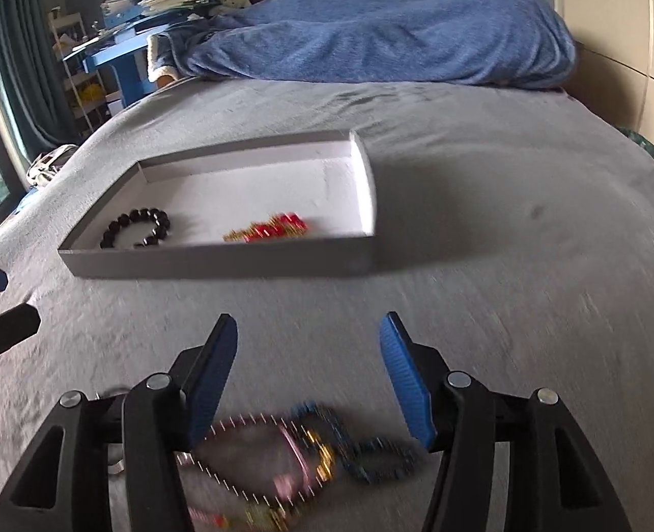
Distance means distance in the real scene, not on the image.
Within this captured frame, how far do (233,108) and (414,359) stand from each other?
0.649 m

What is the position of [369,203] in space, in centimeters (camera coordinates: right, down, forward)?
(3.3, -4.7, 23.3)

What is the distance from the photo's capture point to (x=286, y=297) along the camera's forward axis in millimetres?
217

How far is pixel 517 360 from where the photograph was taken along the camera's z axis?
163 millimetres

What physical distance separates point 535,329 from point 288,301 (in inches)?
6.81

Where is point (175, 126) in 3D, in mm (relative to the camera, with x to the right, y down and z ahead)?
(-315, -290, 553)

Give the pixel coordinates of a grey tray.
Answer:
(218, 264)

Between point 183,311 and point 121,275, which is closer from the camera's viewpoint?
point 183,311

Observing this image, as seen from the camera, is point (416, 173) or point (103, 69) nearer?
point (416, 173)

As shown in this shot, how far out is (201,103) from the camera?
66.9 centimetres

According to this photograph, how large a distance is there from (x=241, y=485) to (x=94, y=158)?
2.086 feet

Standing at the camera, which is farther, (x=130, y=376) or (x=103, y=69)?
(x=103, y=69)

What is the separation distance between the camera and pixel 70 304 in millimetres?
219

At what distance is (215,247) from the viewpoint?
20.5 cm

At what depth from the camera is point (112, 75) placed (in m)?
1.443

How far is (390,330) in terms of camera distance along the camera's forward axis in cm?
10.8

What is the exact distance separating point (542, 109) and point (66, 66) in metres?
2.448

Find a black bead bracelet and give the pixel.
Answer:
(138, 230)

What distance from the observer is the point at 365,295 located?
0.213m
